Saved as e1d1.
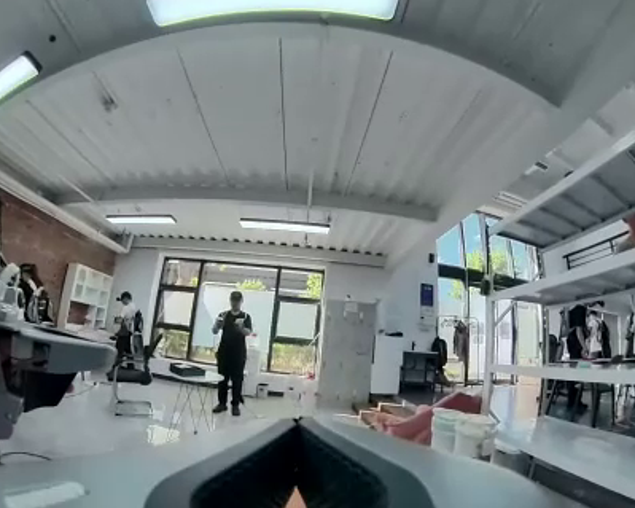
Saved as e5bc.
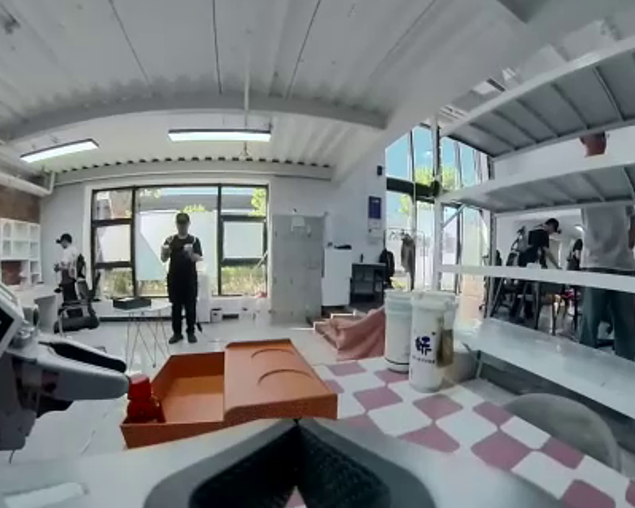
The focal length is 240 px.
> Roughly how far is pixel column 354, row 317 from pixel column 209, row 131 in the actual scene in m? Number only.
3.03
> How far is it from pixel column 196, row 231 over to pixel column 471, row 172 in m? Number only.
6.34
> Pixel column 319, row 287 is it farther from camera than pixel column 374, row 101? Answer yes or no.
yes
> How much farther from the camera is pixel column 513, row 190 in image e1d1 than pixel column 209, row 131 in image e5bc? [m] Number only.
2.21
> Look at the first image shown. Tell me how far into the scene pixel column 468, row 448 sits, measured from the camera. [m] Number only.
0.33
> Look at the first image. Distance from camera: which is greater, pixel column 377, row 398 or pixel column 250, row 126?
pixel column 377, row 398
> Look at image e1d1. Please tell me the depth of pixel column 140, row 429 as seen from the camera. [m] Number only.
1.56
